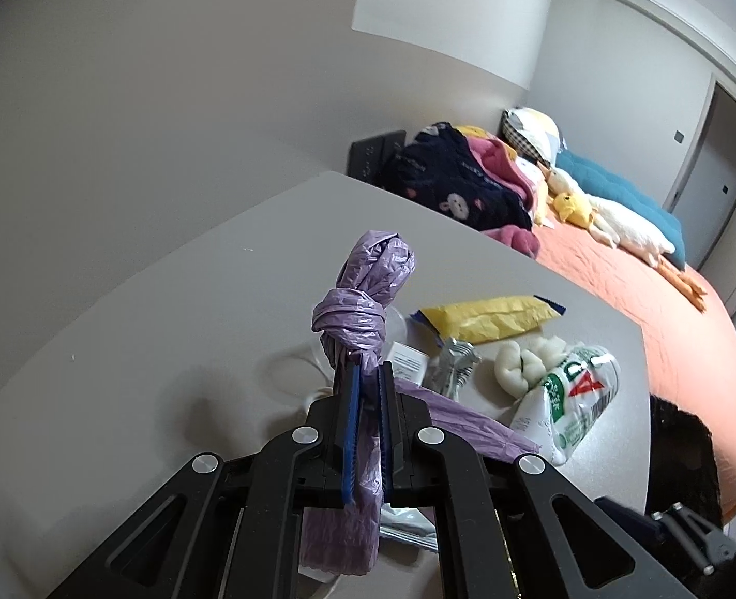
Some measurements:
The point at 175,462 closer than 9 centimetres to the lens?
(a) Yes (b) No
(b) No

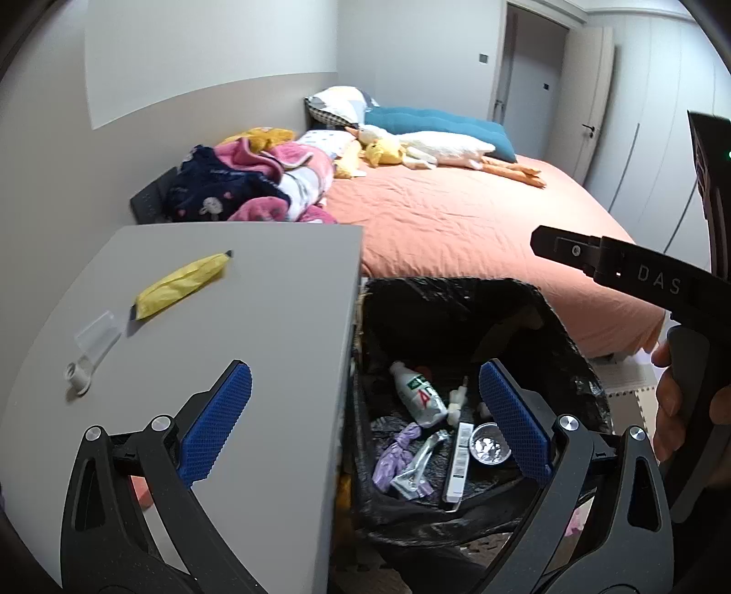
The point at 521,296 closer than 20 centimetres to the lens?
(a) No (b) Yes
(a) No

